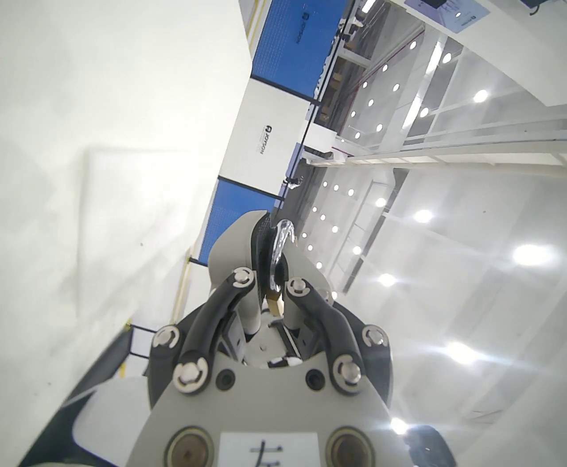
(1) Tell me the distance between the camera and pixel (386, 45).
Solution: 9.01 metres.
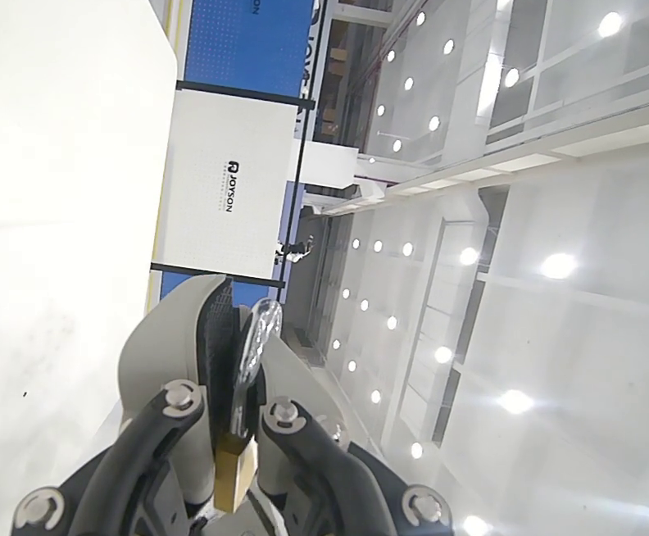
(2) Tell me the distance between the camera and pixel (364, 335).
Solution: 10.56 metres.
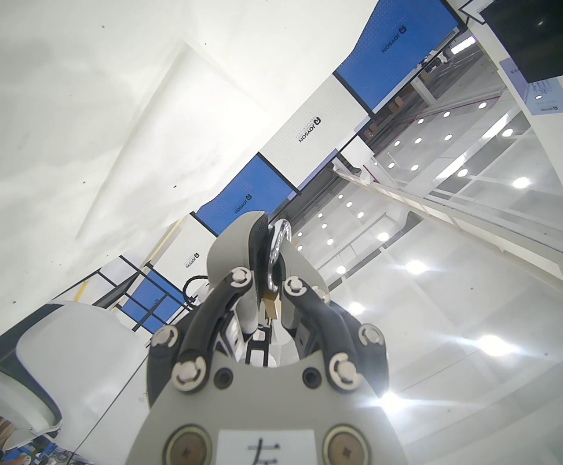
(3) Tell me the distance between the camera and pixel (456, 63).
Solution: 8.96 metres.
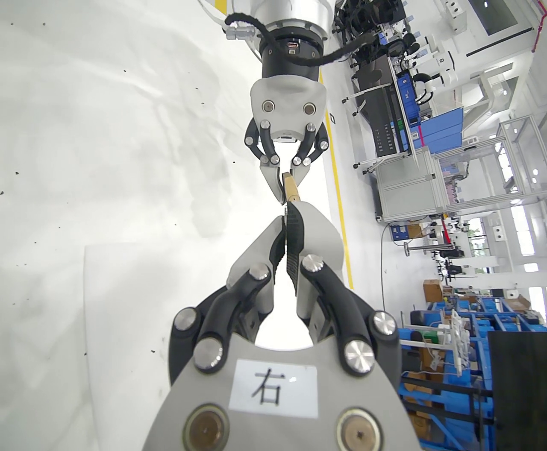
(4) Tell me the distance between the camera and the lock at (292, 193).
Solution: 0.18 metres.
